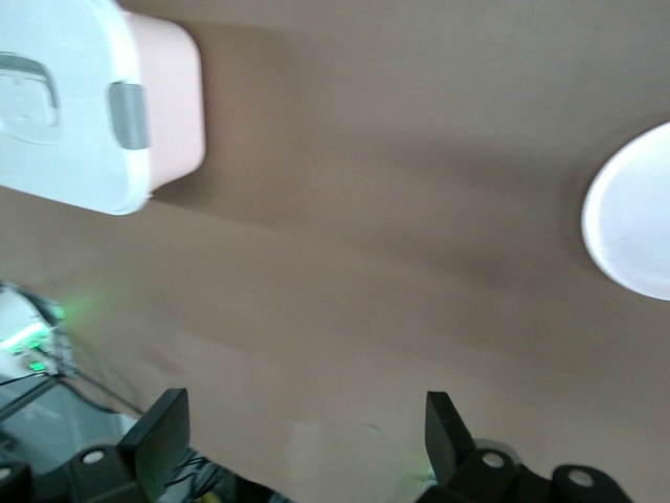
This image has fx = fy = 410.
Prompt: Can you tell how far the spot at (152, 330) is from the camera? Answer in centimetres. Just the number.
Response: 78.5

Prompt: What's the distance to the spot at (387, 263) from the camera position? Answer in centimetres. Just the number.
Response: 54.0

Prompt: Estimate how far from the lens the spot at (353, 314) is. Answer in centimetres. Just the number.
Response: 59.2

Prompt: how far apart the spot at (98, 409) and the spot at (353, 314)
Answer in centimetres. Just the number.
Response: 77.4

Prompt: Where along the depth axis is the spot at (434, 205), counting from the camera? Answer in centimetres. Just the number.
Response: 48.7

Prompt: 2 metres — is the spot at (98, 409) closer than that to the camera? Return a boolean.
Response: true

